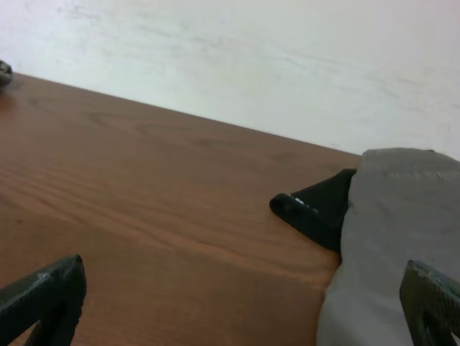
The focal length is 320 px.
The off-center distance of the grey cloth at <440, 213> from the gripper centerline is 23.1 cm right.
The grey cloth at <440, 213> has a depth from the camera of 37.5 cm.
